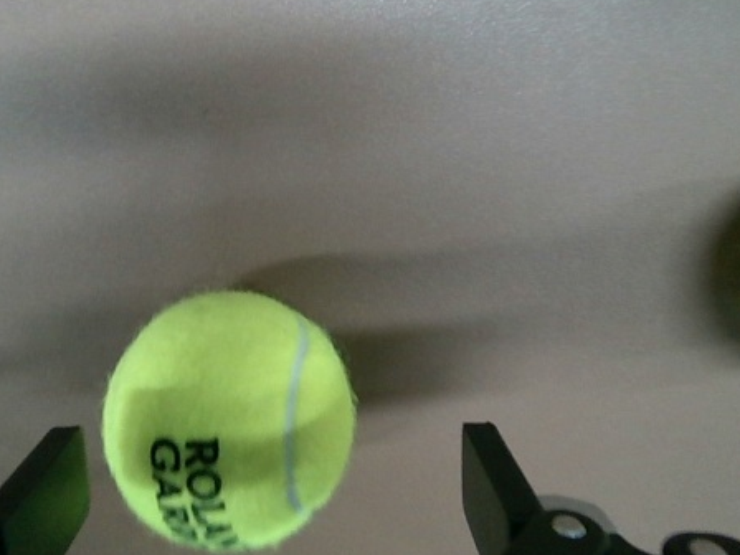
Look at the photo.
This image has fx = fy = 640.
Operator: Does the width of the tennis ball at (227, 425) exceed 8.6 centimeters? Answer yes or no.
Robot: no
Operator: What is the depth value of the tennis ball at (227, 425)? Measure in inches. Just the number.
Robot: 5.7
